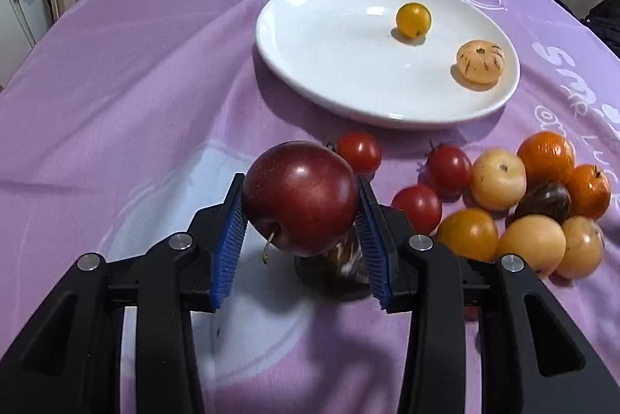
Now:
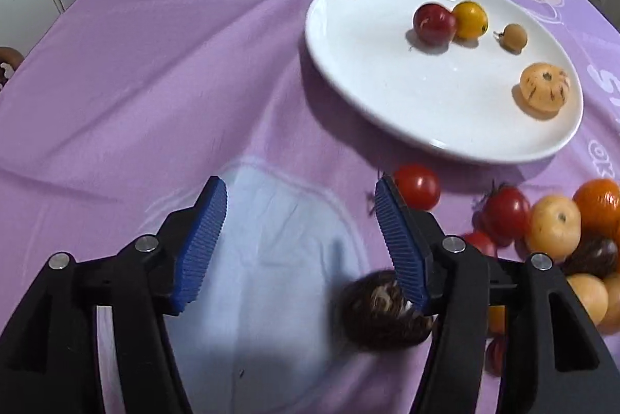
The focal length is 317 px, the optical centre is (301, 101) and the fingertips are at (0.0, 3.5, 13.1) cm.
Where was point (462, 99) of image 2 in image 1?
[402, 78]
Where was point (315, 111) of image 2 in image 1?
[267, 101]
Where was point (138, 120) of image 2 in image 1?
[116, 123]
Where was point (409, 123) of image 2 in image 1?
[350, 101]
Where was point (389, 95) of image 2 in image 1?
[333, 81]
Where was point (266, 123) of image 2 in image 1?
[226, 114]
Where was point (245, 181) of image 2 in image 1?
[210, 161]
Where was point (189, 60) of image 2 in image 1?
[159, 69]
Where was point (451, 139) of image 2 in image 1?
[390, 110]
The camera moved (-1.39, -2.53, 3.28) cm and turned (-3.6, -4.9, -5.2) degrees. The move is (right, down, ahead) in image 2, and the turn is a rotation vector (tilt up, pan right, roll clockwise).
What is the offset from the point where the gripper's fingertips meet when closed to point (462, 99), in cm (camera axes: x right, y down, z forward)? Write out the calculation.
In image 1: (402, 78)
Lens distortion: significant, but it mostly cancels in the depth
Without the rotation = (402, 78) rotated by (3.6, 4.9, 5.2) degrees = (436, 68)
Disparity in y = 68 - 99 = -31 px
Pixels from centre = 68 - 101 = -33 px
Depth = (focal length × move down - pixels from centre × move ahead) / disparity = (317 × (-2.53) - (-33) × 3.28) / (-31) = (-802.01 - (-108.24)) / (-31) = -693.77 / (-31) = 22.4 cm
Right of the camera ≈ 12.5 cm
Down from the camera ≈ -0.2 cm
From the fingertips = (right, down, depth) - fingertips = (12.5, -0.2, 22.4) - (0.0, 3.5, 13.1) = (12.5, -3.7, 9.3) cm
Would the fingertips close on that exact spot? no
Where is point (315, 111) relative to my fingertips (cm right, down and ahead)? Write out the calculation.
In image 1: (267, 101)
Lens distortion: small
Without the rotation = (267, 101) rotated by (3.6, 4.9, 5.2) degrees = (295, 79)
Disparity in y = 79 - 111 = -32 px
Pixels from centre = 79 - 101 = -22 px
Depth = (focal length × move down - pixels from centre × move ahead) / disparity = (317 × (-2.53) - (-22) × 3.28) / (-32) = (-802.01 - (-72.16)) / (-32) = -729.85 / (-32) = 22.8 cm
Right of the camera = (x - centre x) × depth / focal length = (315 - 301) × 22.8 / 317 = 1.0 cm
Down from the camera = (y - centre y) × depth / focal length = (111 - 101) × 22.8 / 317 = 0.7 cm
From the fingertips = (right, down, depth) - fingertips = (1.0, 0.7, 22.8) - (0.0, 3.5, 13.1) = (1.0, -2.8, 9.7) cm
Would the fingertips close on that exact spot? no
